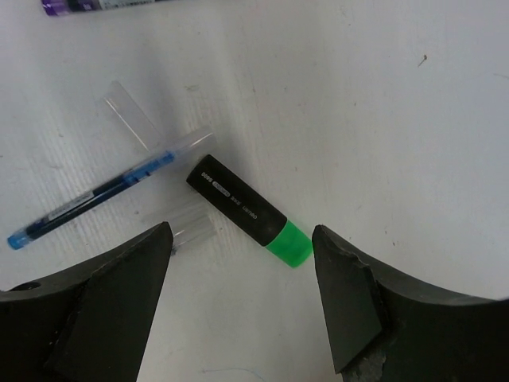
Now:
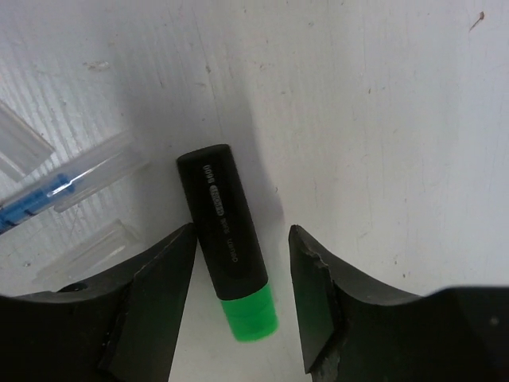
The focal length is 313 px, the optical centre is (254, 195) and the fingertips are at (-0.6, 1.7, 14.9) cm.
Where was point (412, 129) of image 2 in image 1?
[387, 130]
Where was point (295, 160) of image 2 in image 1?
[308, 149]
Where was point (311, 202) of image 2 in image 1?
[320, 180]
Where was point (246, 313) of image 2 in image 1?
[285, 246]
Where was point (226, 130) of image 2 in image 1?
[263, 127]
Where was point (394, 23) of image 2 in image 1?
[367, 62]
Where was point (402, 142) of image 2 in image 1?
[381, 139]
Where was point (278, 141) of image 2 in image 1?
[297, 135]
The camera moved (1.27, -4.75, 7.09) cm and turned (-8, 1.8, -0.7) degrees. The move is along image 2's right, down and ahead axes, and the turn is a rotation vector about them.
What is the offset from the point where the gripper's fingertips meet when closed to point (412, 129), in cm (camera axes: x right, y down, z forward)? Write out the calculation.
In image 1: (387, 130)
Lens distortion: small
Corrected for the turn = (387, 130) rotated by (8, -1.8, 0.7) degrees = (382, 86)
Parallax in y = 86 - 129 = -43 px
Pixels from centre = 86 - 195 = -109 px
Depth = (focal length · move down - pixels from centre · move ahead) / parallax = (313 · (-4.75) - (-109) · 7.09) / (-43) = (-1486.75 - (-772.81)) / (-43) = -713.94 / (-43) = 16.6 cm
Right of the camera = (x - centre x) · depth / focal length = (412 - 254) · 16.6 / 313 = 8.4 cm
Down from the camera = (y - centre y) · depth / focal length = (129 - 195) · 16.6 / 313 = -3.5 cm
Offset = (right, down, depth) - fingertips = (8.4, -3.5, 16.6) - (-0.6, 1.7, 14.9) = (9.0, -5.2, 1.7) cm
Between the fingers? no
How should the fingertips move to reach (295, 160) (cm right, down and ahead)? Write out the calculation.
In image 1: (308, 149)
Lens distortion: small
Corrected for the turn = (308, 149) rotated by (8, -1.8, 0.7) degrees = (300, 104)
Parallax in y = 104 - 160 = -56 px
Pixels from centre = 104 - 195 = -91 px
Depth = (focal length · move down - pixels from centre · move ahead) / parallax = (313 · (-4.75) - (-91) · 7.09) / (-56) = (-1486.75 - (-645.19)) / (-56) = -841.56 / (-56) = 15.0 cm
Right of the camera = (x - centre x) · depth / focal length = (295 - 254) · 15.0 / 313 = 2.0 cm
Down from the camera = (y - centre y) · depth / focal length = (160 - 195) · 15.0 / 313 = -1.7 cm
Offset = (right, down, depth) - fingertips = (2.0, -1.7, 15.0) - (-0.6, 1.7, 14.9) = (2.6, -3.4, 0.1) cm
Between the fingers? no
